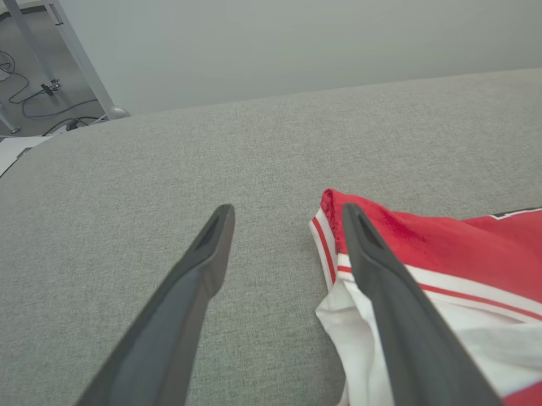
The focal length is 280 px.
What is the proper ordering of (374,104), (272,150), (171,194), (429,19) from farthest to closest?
(429,19) → (374,104) → (272,150) → (171,194)

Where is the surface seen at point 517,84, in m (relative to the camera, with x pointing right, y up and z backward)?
(0.345, 0.165, -0.359)

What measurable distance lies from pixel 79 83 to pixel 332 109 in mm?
1460

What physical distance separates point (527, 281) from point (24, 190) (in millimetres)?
468

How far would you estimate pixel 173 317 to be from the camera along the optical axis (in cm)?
6.5

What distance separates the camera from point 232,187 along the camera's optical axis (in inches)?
10.36

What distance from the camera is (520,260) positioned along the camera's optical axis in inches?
7.05

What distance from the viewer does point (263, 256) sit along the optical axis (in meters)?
0.216

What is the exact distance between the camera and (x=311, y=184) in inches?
10.06

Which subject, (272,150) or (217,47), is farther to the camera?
(217,47)

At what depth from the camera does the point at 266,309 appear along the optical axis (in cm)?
19.2

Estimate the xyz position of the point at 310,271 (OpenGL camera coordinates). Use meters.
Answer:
(0.030, -0.051, -0.205)

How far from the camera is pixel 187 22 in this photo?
0.489 metres

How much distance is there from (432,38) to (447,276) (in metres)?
0.558

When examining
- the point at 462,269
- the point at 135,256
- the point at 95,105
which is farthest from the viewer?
the point at 95,105

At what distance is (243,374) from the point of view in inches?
6.77

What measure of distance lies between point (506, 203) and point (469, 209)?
35 millimetres

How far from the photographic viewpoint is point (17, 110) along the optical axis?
1190mm

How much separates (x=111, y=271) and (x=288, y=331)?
14.7cm

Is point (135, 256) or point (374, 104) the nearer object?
point (135, 256)

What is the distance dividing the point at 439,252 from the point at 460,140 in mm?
159

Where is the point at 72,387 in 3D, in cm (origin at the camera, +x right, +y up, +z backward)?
(-12.7, -11.9, -17.5)
